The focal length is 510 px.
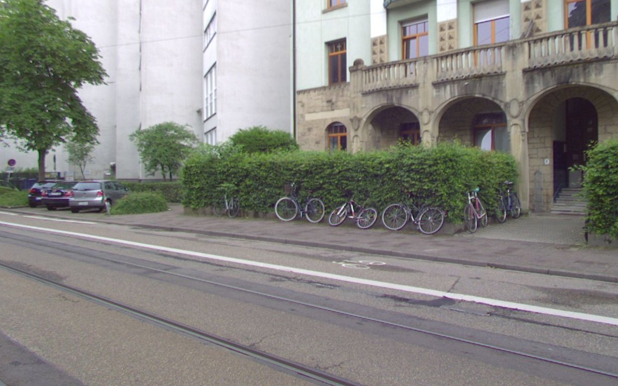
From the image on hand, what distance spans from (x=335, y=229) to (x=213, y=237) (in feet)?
10.7

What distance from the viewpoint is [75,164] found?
147 feet

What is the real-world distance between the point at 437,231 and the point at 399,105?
6594 mm

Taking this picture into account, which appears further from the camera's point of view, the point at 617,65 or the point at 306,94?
the point at 306,94

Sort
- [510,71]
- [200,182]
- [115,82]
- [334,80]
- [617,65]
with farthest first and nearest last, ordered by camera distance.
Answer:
[115,82] > [334,80] > [200,182] > [510,71] > [617,65]

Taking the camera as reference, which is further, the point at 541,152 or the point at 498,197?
the point at 541,152

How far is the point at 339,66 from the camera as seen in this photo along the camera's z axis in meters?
22.4

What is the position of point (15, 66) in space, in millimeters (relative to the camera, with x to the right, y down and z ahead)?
(-15918, -6736, 28218)

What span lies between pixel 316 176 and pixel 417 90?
197 inches

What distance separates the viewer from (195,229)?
14859mm

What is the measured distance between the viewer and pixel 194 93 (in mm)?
35302

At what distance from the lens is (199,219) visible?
18186 mm

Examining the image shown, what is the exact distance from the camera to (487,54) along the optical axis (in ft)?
49.8

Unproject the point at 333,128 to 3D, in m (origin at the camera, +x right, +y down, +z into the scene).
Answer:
(1.15, -2.85, 22.75)

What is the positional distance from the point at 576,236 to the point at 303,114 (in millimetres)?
14877

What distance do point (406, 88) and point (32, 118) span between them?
2177 centimetres

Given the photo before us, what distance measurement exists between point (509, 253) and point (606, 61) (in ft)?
22.8

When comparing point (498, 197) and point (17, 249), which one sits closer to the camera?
point (17, 249)

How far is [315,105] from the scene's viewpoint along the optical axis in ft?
75.5

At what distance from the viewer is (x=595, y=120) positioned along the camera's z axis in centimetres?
1587

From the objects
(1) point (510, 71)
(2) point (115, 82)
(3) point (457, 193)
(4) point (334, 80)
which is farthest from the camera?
(2) point (115, 82)

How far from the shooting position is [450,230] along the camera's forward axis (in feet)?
38.6

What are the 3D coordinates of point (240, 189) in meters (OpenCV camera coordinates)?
(-2.31, -0.14, 17.38)
